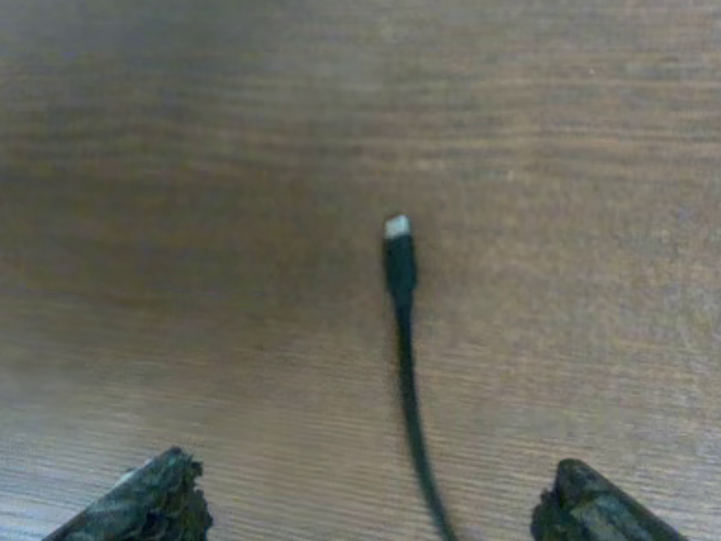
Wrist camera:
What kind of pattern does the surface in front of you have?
Brown wood grain

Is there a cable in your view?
Yes, a dark cable is lying on the surface.

Which of these is closer to the viewer: point <508, 284> or point <238, 54>?
Point <508, 284>

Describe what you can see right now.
I see a brown wooden surface with a thin dark cable lying on it, its silvery connector end pointing towards the top of the view. The tips of my two gripper fingers, dark and rough-looking, show at the bottom left and bottom right. The rest of the surface looks empty, and the picture is a little blurry.

Which of these two is further from the camera: point <534, 375>, point <392, 13>?
Point <392, 13>

What is the depth value of point <518, 201> in cm?
20.6 cm

what depth is point <705, 384> at
(in cm)
17.9 cm

